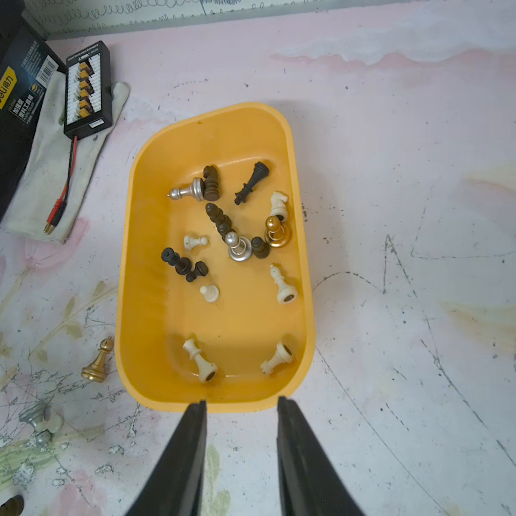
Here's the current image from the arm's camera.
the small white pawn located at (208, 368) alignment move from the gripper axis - Left by 2.7cm / down by 11.6cm.
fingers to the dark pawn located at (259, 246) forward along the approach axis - 18.3cm.
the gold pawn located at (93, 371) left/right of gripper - Left.
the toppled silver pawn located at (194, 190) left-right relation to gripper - Left.
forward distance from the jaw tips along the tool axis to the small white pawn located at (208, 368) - 12.7cm.
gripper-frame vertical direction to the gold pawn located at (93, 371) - Down.
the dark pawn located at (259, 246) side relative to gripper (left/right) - Right.
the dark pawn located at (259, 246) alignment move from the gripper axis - Right by 2.0cm / down by 2.9cm.
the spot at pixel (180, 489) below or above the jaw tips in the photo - Below.
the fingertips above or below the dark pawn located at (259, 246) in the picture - Below.
